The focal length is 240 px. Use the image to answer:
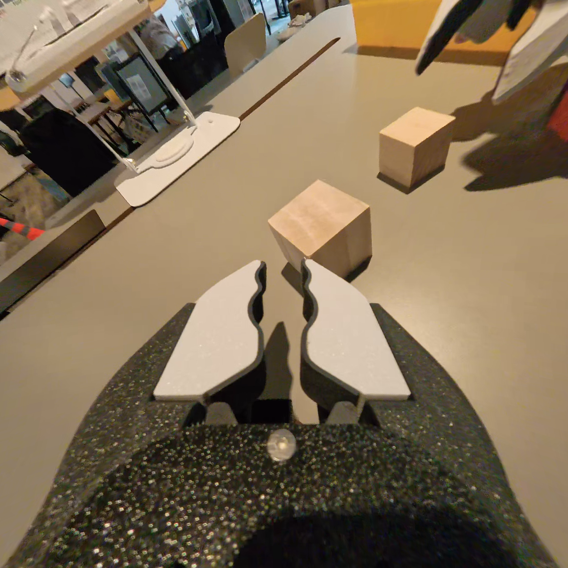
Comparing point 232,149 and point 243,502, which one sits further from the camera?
point 232,149

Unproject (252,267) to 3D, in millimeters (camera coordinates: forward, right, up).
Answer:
(119, -16, 8)

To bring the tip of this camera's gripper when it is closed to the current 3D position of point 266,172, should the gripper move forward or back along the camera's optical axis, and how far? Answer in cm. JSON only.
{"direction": "forward", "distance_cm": 15.2}

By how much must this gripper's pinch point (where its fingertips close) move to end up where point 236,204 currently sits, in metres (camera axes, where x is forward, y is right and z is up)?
(0.138, -0.056, 0.084)

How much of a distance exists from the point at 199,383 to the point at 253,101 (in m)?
0.504

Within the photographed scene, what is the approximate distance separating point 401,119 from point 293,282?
0.536 ft

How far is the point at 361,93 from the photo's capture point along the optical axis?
316 millimetres

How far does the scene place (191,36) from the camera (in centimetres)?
274.3

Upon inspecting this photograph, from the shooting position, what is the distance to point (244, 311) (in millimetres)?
91

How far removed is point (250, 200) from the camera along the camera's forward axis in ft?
0.911

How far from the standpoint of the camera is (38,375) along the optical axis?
24.3 centimetres

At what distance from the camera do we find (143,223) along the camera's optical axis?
1.090ft

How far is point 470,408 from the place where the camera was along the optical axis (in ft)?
0.204

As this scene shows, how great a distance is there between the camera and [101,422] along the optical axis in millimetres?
57

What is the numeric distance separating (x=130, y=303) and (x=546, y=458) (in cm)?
32.2

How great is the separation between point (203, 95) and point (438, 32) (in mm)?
2261

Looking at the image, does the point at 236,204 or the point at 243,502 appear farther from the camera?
the point at 236,204

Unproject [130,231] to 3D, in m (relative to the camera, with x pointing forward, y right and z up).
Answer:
(0.332, -0.213, 0.073)

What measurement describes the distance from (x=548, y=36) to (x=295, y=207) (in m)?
0.156

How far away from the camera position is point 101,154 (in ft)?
6.616

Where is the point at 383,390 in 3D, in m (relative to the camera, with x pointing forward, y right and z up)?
(0.065, 0.027, -0.029)

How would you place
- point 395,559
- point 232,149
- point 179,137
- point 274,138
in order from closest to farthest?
point 395,559 → point 274,138 → point 232,149 → point 179,137

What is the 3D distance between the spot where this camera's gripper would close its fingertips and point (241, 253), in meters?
0.103

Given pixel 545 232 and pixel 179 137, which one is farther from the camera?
pixel 179 137

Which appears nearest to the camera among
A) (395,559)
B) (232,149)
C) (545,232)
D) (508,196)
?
(395,559)

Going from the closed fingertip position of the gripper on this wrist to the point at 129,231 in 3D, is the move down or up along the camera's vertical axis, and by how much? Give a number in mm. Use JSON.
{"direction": "up", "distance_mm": 65}

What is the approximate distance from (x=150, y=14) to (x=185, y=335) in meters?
0.522
